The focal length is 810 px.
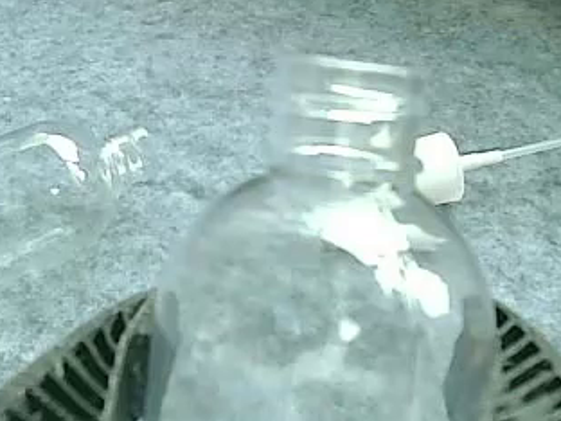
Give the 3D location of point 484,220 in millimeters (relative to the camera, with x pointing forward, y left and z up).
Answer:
(268, -66, -3)

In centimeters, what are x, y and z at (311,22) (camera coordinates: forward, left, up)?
(34.9, -1.4, 8.2)

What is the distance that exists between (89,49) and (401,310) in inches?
10.13

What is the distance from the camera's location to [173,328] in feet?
0.376

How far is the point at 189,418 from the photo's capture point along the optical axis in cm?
11.2

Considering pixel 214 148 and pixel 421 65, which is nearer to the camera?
pixel 214 148

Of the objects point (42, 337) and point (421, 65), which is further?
point (421, 65)

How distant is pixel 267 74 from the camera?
0.322 meters

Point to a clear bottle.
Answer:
(313, 319)

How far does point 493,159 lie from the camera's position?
0.269 metres

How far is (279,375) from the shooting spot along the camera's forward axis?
0.109 m

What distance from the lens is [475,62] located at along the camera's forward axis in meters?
0.328

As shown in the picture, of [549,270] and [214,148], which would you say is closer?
[549,270]

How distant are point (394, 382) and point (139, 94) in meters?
0.226

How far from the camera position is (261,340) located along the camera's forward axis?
0.360 feet

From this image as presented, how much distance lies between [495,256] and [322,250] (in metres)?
0.159

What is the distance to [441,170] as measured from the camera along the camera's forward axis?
0.843 feet

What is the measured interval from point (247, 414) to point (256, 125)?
0.200 meters
